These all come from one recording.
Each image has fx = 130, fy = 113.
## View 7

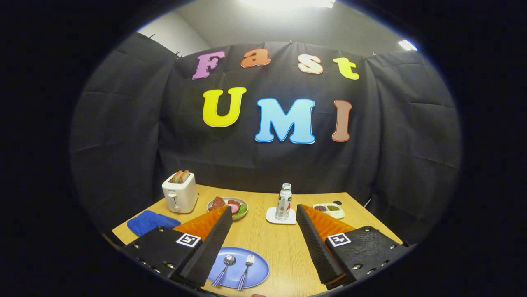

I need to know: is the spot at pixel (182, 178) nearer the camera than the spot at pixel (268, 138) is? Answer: yes
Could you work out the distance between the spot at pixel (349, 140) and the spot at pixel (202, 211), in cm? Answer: My estimate is 96.4 centimeters.
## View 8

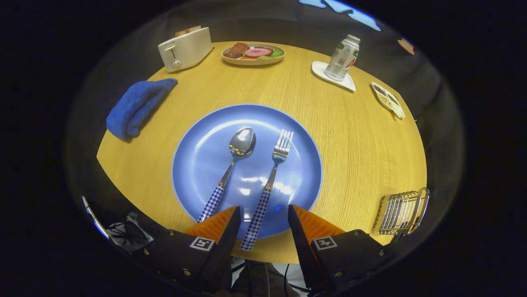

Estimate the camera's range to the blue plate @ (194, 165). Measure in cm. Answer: The blue plate @ (194, 165) sits about 17.3 centimeters away.
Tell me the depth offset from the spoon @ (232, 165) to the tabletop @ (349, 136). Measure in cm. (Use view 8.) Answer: The tabletop @ (349, 136) is farther by 5.0 centimeters.
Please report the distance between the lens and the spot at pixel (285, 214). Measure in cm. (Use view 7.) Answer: 53.7 centimeters or so.
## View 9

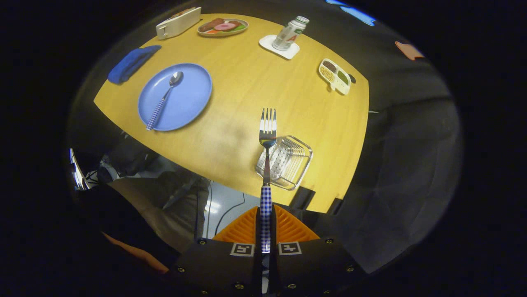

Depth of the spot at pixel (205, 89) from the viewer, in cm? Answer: Looks like 26.7 centimeters.
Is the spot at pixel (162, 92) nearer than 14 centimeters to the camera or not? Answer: no
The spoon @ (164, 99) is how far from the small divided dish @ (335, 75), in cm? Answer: Roughly 57.0 centimeters.
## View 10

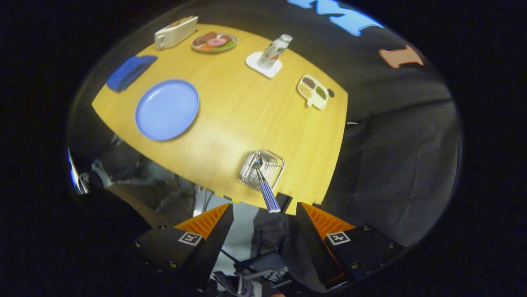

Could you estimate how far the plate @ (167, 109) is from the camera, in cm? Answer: Its depth is about 29.1 centimeters.
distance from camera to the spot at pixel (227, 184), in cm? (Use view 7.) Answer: Approximately 87.5 centimeters.
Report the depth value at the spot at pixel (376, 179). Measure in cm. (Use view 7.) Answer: Its depth is about 70.6 centimeters.
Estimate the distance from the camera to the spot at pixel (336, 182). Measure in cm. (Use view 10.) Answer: About 71.3 centimeters.
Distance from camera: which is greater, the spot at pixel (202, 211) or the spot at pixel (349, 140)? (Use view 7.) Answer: Farther: the spot at pixel (349, 140)
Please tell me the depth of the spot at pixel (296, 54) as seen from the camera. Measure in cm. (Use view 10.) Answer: The camera is 49.9 centimeters from the spot at pixel (296, 54).
